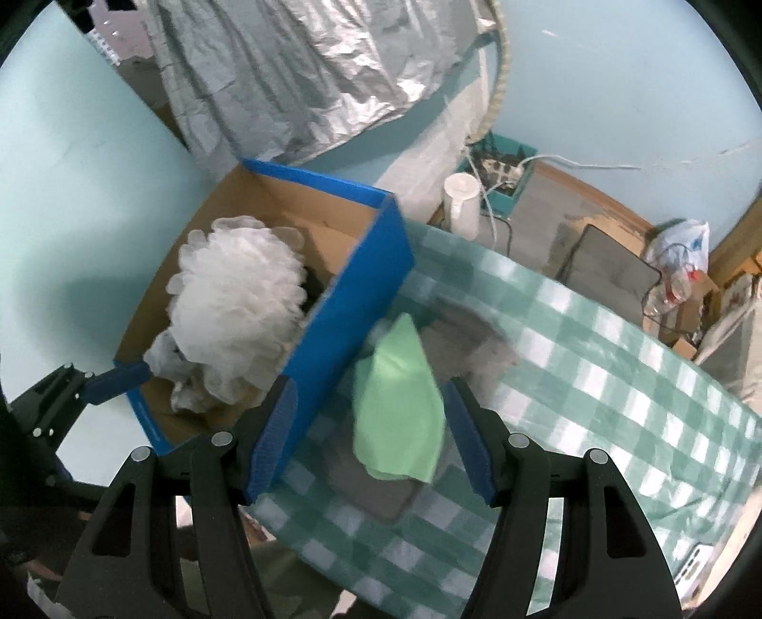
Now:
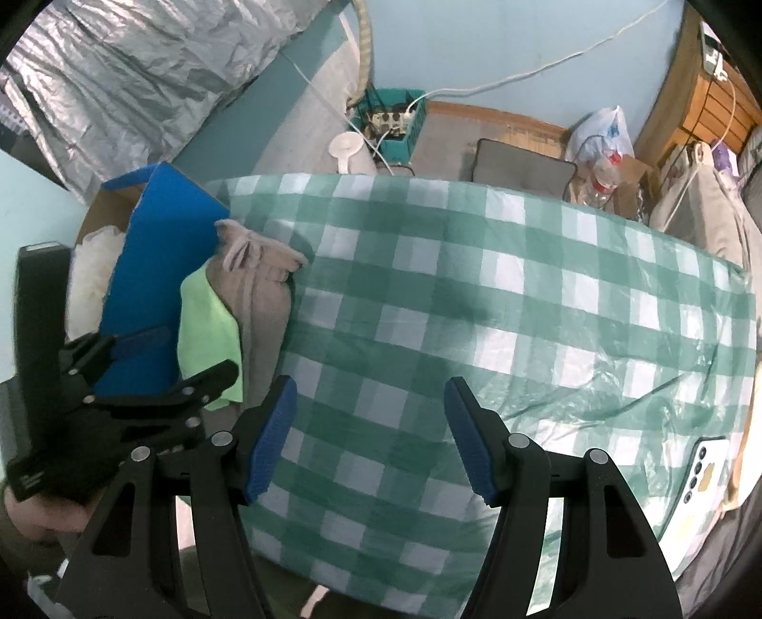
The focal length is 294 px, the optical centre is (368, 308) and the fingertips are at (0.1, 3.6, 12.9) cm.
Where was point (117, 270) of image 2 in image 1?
[328, 304]
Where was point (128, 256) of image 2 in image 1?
[342, 290]
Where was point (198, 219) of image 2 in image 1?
[396, 263]
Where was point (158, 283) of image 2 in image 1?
[346, 328]
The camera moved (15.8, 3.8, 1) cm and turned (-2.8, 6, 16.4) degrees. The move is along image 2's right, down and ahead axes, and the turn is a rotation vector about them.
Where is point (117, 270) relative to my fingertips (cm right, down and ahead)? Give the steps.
Match in image 1: (328, 304)
Lens distortion: too large to triangulate
Depth ~ 17.8 cm
Right of the camera ~ -21.1 cm
Down from the camera ~ -3.2 cm
Offset = (right, down, depth) - fingertips = (-21.1, -3.2, 17.8) - (0.1, 3.6, 12.9) = (-21.2, -6.8, 4.9) cm
Between the fingers? no
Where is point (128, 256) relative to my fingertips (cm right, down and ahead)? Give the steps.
Match in image 1: (342, 290)
Lens distortion: too large to triangulate
Depth ~ 18.7 cm
Right of the camera ~ -20.6 cm
Down from the camera ~ -4.4 cm
Offset = (right, down, depth) - fingertips = (-20.6, -4.4, 18.7) - (0.1, 3.6, 12.9) = (-20.7, -8.0, 5.8) cm
Between the fingers? no
